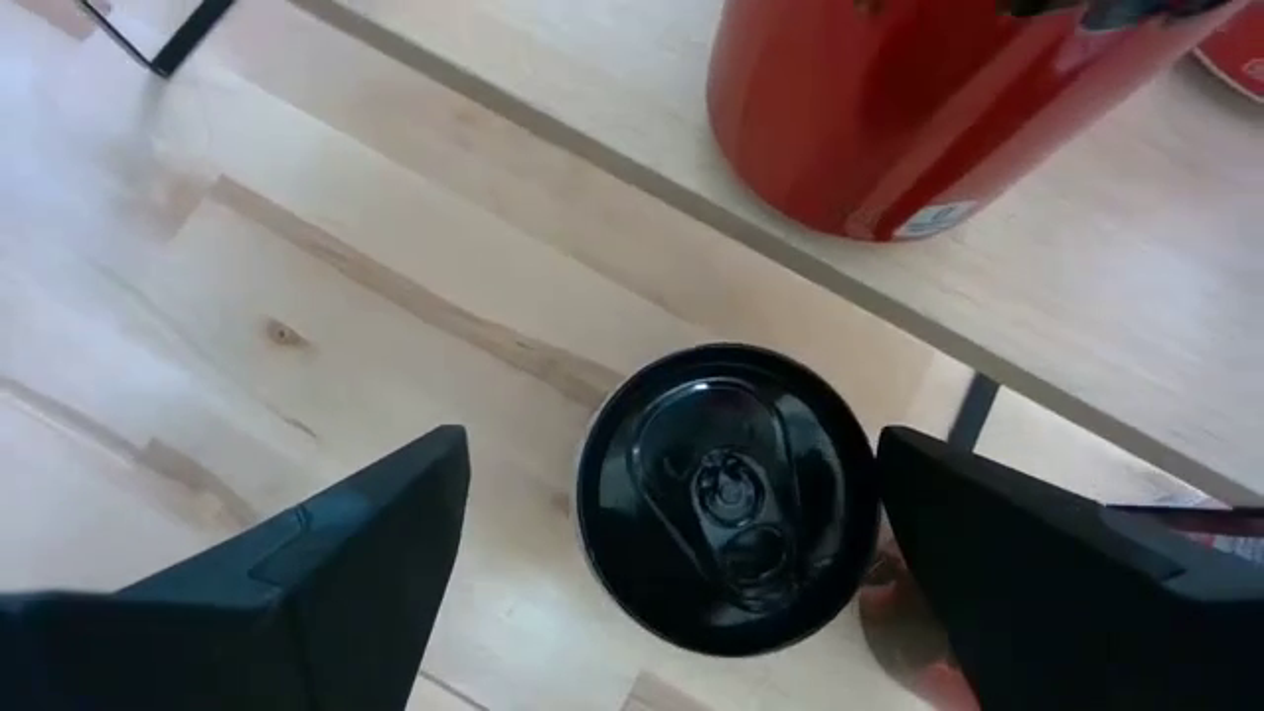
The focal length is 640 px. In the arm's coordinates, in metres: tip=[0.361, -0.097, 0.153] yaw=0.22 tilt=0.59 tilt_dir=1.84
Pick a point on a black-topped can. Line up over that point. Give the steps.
Black-topped can: at (725, 496)
Spot straight below the gripper: (687, 460)
Error right in the image ~ 0.006 m
Error up in the image ~ -0.006 m
Image right, in the arm's axes = (cos(yaw), sin(yaw)) = (cos(0.22), sin(0.22)) = (0.976, 0.218)
Image up, in the arm's axes = (-sin(yaw), cos(yaw)) = (-0.218, 0.976)
Move = error right * image right + error up * image up = 0.006 * (0.976, 0.218) + (-0.006) * (-0.218, 0.976) = (0.007, -0.005) m
Target = tip + move = (0.361, -0.097) + (0.007, -0.005) = (0.368, -0.102) m
Length of the move = sqrt(0.007**2 + (-0.005)**2) = 0.009 m
Lined up before moving (within 0.02 m)? 0.009 < 0.02, so yes
